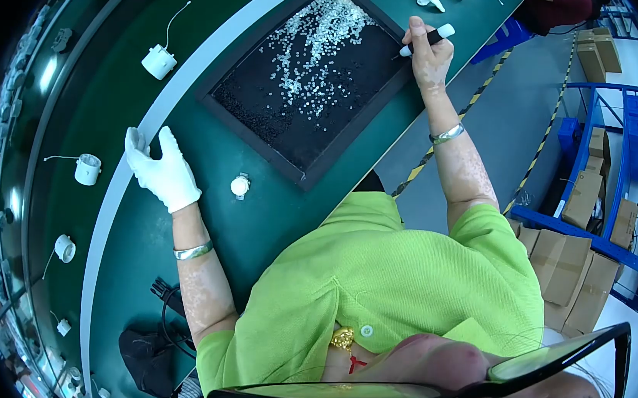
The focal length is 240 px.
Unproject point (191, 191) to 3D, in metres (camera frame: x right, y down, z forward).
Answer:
(-0.168, -0.012, 0.278)

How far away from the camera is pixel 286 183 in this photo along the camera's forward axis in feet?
1.12

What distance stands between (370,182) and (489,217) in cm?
29.5

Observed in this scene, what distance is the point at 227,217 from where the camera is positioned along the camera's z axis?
0.34 meters

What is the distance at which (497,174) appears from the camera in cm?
127.9

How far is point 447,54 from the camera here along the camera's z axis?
0.24 m

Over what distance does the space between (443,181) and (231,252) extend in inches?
14.11

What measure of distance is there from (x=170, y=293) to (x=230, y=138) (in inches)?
11.46

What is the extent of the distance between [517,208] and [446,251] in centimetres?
187.5

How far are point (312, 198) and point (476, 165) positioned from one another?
0.26 metres

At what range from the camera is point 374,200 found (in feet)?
1.56

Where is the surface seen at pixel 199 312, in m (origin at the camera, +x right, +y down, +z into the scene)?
(-0.177, 0.161, 0.283)

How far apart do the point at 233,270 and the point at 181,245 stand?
105 millimetres

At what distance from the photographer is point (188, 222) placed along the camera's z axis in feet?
0.93

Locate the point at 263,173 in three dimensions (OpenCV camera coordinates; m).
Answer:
(-0.080, -0.037, 0.332)

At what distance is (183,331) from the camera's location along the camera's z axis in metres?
0.36

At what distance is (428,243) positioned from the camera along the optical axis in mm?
226

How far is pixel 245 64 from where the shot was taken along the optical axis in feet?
0.94
